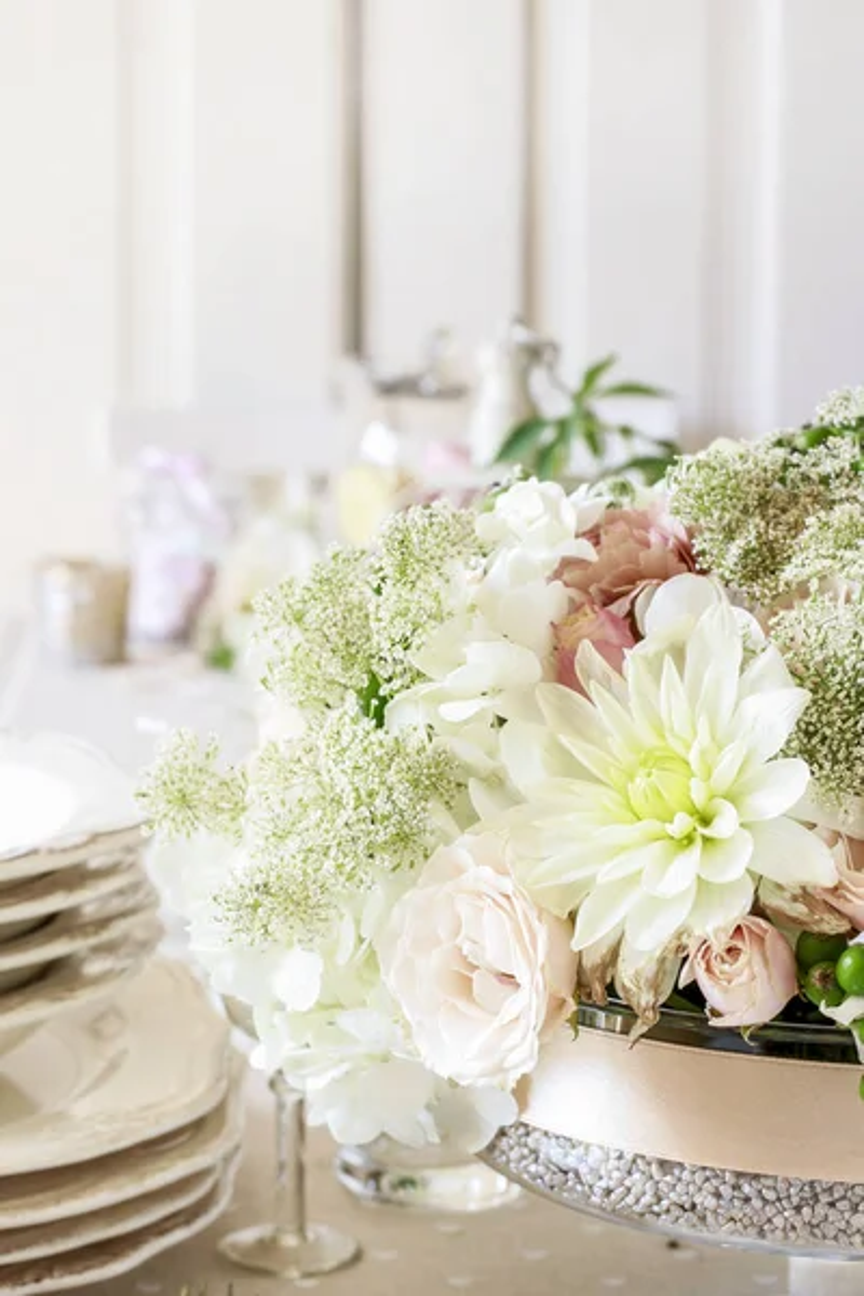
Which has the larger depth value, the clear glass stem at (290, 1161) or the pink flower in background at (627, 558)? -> I think the clear glass stem.
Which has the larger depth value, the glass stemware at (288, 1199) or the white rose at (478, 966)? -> I think the glass stemware.
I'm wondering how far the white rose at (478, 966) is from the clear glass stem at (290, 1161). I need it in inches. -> Around 10.2in, point to point.
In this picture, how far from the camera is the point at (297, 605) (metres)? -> Looks like 0.997m.
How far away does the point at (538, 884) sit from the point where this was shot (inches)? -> Estimated at 36.2in.
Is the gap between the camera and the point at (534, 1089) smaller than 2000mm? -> Yep
